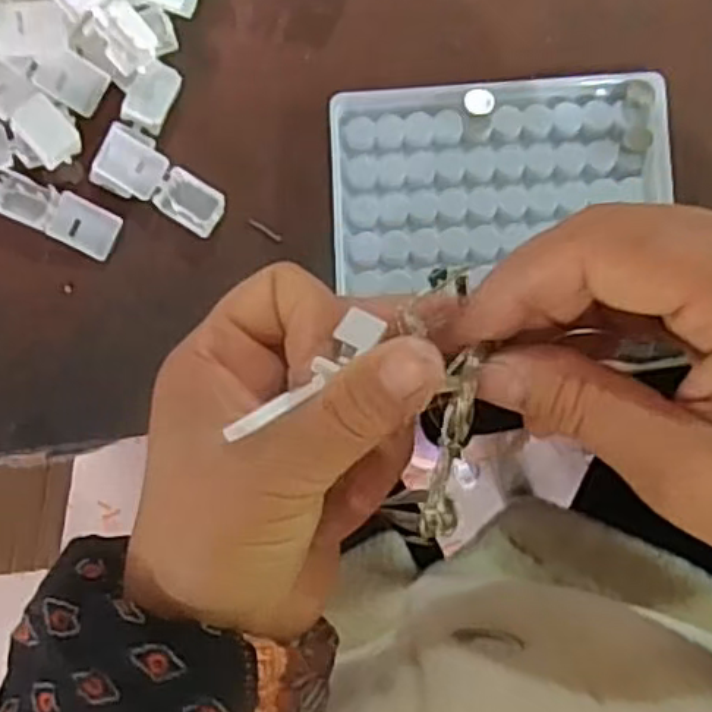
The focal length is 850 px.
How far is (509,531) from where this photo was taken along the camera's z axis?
509 mm

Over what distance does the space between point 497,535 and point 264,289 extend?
0.30m

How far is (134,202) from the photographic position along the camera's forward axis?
1.141 ft

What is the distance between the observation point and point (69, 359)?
1.130 ft

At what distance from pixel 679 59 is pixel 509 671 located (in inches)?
9.57

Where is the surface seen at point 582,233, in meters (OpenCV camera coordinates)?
(0.052, -0.029, 0.210)

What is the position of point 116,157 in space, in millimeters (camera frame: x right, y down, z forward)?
(-99, -82, 343)

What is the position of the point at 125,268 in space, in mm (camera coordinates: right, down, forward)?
(-97, -37, 349)

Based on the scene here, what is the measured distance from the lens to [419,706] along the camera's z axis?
0.864 ft

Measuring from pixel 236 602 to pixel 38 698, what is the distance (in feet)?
0.21

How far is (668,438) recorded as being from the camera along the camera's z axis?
21.1cm

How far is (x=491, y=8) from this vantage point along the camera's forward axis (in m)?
0.36

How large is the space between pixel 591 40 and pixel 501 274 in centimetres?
18.4

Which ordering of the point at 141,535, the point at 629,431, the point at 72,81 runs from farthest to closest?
1. the point at 72,81
2. the point at 141,535
3. the point at 629,431

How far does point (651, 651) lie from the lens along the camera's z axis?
0.894ft

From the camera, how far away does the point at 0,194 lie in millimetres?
342

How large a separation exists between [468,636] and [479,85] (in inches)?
8.36

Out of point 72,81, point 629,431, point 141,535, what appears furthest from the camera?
point 72,81

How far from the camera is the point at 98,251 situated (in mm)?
347

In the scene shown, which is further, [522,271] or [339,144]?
[339,144]

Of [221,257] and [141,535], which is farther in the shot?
[221,257]

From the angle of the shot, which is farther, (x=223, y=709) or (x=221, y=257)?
(x=221, y=257)

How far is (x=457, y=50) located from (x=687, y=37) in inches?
3.51
